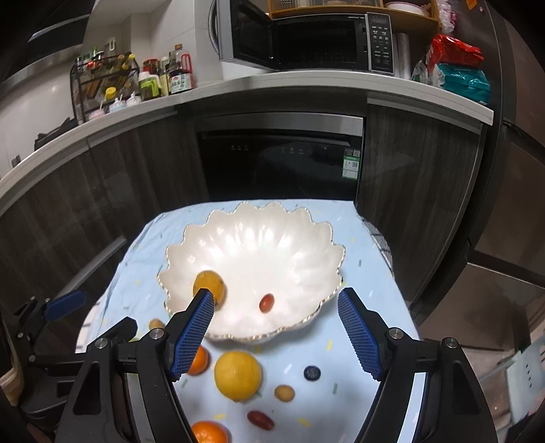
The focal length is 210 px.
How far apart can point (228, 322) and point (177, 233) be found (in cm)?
27.7

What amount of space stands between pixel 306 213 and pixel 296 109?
31.5 centimetres

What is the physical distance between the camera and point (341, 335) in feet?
0.834

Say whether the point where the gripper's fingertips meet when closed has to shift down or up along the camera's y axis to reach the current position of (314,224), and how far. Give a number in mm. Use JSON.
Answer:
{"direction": "up", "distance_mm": 56}

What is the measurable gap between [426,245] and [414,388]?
0.489 m

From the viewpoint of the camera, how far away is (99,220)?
475 mm

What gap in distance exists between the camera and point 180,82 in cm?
60.5

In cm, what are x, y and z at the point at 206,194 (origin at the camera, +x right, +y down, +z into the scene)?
(-29.3, -17.3, 85.3)

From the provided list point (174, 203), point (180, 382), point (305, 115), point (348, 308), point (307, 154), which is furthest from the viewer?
point (174, 203)

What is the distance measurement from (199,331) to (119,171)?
65.5 centimetres

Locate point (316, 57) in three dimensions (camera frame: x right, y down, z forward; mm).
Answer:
(145, -623, 529)

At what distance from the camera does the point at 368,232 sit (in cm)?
40.9

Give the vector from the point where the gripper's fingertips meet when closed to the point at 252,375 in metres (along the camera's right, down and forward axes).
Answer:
(-0.025, 0.114, 0.060)

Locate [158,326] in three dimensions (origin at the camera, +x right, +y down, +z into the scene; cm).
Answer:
(-17.4, 13.6, 25.6)

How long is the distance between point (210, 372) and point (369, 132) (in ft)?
1.906

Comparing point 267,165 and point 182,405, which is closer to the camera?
point 182,405

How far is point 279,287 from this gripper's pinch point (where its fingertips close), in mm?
204

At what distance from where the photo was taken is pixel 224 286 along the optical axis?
31.1 centimetres

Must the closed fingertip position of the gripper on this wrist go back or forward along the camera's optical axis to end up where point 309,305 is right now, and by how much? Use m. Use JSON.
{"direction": "forward", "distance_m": 0.143}

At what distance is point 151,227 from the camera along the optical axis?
48.3 centimetres

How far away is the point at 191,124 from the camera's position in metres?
0.668

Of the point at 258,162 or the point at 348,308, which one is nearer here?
the point at 348,308

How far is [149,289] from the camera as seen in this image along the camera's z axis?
1.091 ft

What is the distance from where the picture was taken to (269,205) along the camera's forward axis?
0.412 meters

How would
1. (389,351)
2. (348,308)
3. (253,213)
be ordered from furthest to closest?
1. (253,213)
2. (348,308)
3. (389,351)

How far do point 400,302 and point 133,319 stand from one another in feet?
1.127

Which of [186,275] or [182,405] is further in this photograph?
[186,275]
